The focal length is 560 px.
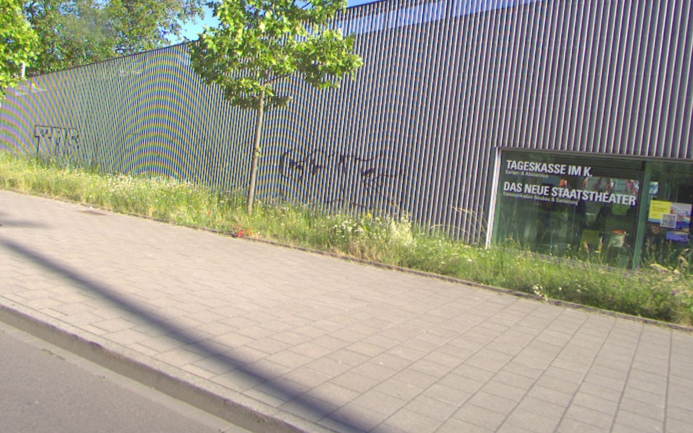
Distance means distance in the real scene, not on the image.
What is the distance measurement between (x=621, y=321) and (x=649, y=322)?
0.33 m

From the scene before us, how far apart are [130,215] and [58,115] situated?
19363mm

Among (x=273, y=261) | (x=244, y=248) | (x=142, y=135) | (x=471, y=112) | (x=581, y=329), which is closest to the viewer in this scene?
(x=581, y=329)

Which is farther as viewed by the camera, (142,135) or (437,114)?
(142,135)

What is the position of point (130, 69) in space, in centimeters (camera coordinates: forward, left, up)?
(2454, 960, 627)

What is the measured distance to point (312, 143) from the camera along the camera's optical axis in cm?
1861

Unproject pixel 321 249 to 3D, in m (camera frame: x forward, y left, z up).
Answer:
(10.18, 0.45, -0.57)

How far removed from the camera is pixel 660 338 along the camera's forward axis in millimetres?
6532

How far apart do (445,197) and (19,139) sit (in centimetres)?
2548

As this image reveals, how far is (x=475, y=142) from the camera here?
1543 centimetres

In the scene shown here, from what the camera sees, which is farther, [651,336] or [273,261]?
[273,261]

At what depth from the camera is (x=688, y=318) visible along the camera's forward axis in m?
7.19

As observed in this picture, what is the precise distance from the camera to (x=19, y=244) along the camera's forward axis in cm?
781

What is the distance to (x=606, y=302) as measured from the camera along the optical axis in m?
7.83

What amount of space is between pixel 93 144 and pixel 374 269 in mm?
21599

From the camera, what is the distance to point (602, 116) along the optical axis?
44.6 feet

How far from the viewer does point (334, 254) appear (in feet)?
32.1

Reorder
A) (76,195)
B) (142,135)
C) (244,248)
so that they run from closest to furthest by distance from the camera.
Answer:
(244,248), (76,195), (142,135)

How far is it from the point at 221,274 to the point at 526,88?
34.5 ft

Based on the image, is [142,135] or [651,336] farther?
[142,135]

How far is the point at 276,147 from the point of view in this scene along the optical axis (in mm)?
19533

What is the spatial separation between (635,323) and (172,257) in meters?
6.19

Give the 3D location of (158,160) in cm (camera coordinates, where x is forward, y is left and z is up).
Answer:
(2326, 786, 225)
